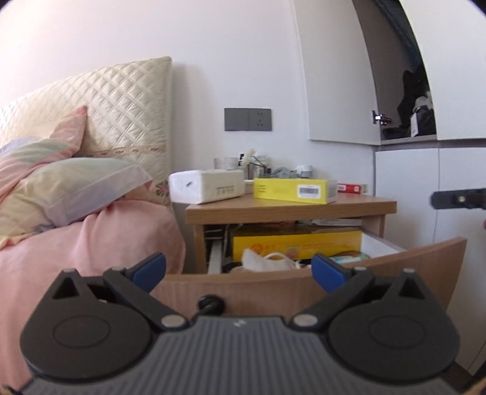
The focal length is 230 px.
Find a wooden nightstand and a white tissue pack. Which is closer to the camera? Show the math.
Wooden nightstand: at (245, 209), depth ≈ 34.4 cm
White tissue pack: at (191, 187), depth ≈ 38.3 cm
Compare the depths: 34.4 < 38.3
Closer: wooden nightstand
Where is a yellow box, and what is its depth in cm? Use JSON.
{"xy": [291, 190], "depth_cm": 39.2}
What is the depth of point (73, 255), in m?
0.195
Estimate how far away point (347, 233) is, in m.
0.408
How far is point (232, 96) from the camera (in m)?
0.744
